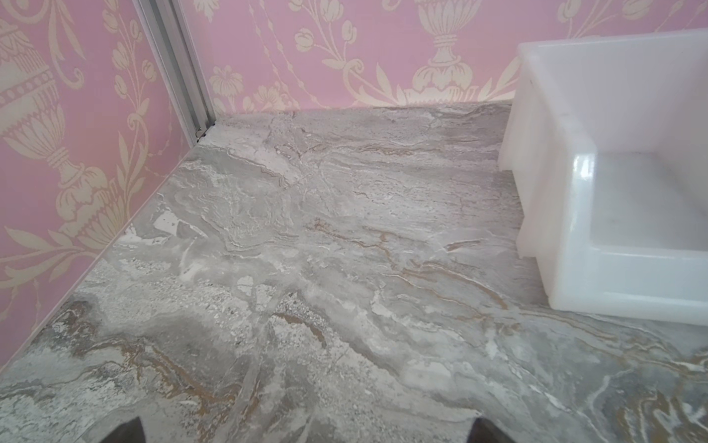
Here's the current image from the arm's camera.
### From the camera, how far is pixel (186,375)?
About 17.2 cm from the camera.

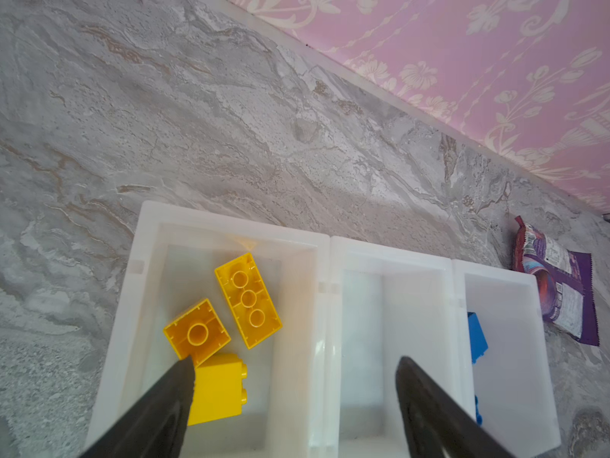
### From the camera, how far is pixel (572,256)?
About 42.0 cm from the camera.

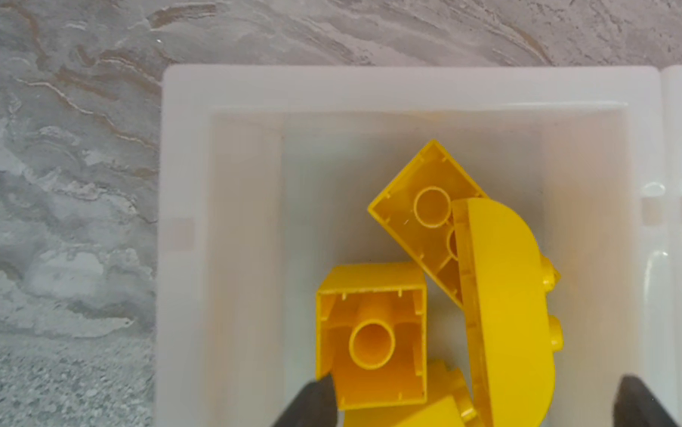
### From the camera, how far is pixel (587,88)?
About 11.4 cm from the camera.

